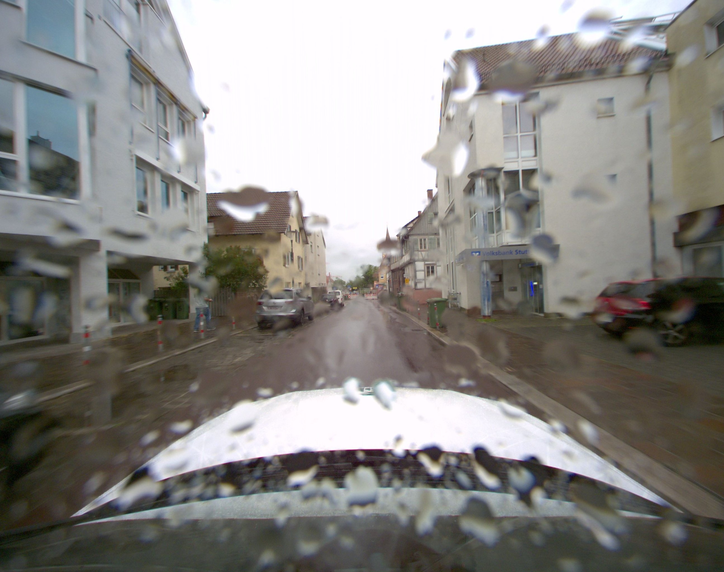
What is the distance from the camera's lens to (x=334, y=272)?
51.7 metres

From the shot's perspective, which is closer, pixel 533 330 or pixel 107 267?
pixel 533 330

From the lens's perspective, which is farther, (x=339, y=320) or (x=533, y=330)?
(x=339, y=320)

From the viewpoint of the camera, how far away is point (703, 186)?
9.18m

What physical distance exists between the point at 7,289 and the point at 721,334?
1852 cm

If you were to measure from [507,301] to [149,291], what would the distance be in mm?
18321

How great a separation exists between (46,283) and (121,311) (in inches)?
118

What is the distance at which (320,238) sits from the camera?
41.1 m

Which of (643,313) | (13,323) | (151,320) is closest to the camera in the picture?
(643,313)

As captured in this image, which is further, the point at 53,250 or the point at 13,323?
the point at 13,323

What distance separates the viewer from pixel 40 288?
945 cm

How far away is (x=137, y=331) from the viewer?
977 cm

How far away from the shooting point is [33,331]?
9.04 m

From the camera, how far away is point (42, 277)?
905 cm

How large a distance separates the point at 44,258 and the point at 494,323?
53.4ft

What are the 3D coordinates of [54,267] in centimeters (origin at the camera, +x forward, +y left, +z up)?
(991, 1144, 62)

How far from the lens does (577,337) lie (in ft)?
23.6

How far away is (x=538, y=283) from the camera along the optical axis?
42.6ft

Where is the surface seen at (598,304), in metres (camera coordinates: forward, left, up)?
(7.16, -6.12, -0.52)

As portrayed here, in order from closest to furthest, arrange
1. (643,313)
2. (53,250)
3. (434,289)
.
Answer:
1. (643,313)
2. (53,250)
3. (434,289)

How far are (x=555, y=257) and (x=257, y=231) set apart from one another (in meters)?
20.3

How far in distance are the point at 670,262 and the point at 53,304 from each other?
899 inches

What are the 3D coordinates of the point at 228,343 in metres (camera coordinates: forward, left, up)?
(7.86, 4.02, -1.69)
